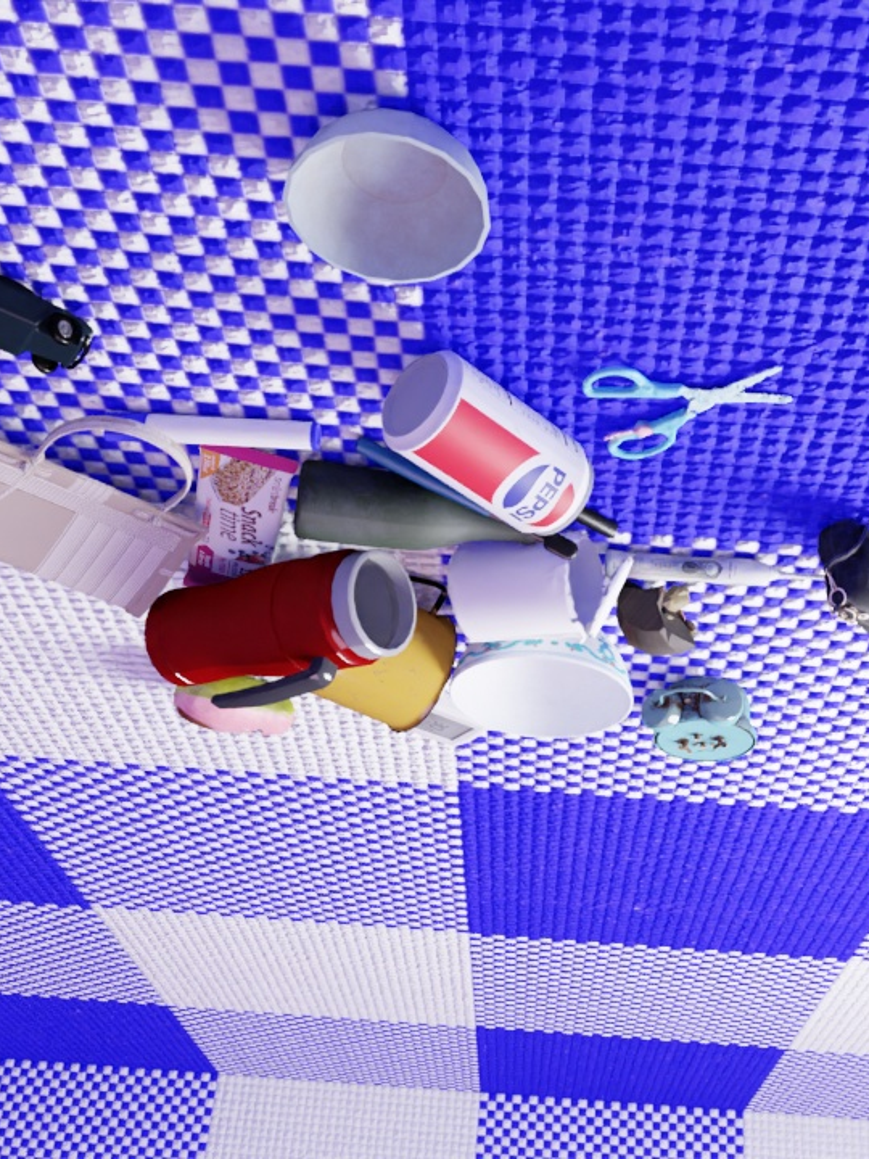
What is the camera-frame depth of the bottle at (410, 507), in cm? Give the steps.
Opposite edges: (294, 508), (537, 537)
Physical size parallel to the image plane ≈ 17.0 cm
Size in pixels = √((537 - 294)² + (537 - 508)²) = 245 px
Focal length ≈ 1480 px
Distance from the camera = focal length · physical size / size in pixels = 1480 · 17.0 / 245 = 102.7 cm
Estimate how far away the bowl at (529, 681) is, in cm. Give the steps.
Opposite edges: (447, 696), (630, 683)
Physical size parallel to the image plane ≈ 14.6 cm
Size in pixels = √((630 - 447)² + (696 - 683)²) = 183 px
Distance from the camera = focal length · physical size / size in pixels = 1480 · 14.6 / 183 = 118.1 cm
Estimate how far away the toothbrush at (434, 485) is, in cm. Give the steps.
Opposite edges: (358, 444), (574, 553)
Physical size parallel to the image plane ≈ 16.4 cm
Size in pixels = √((574 - 358)² + (553 - 444)²) = 242 px
Distance from the camera = focal length · physical size / size in pixels = 1480 · 16.4 / 242 = 100.3 cm
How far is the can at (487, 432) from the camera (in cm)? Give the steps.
Opposite edges: (394, 382), (582, 510)
Physical size parallel to the image plane ≈ 14.4 cm
Size in pixels = √((582 - 394)² + (510 - 382)²) = 227 px
Distance from the camera = focal length · physical size / size in pixels = 1480 · 14.4 / 227 = 93.9 cm
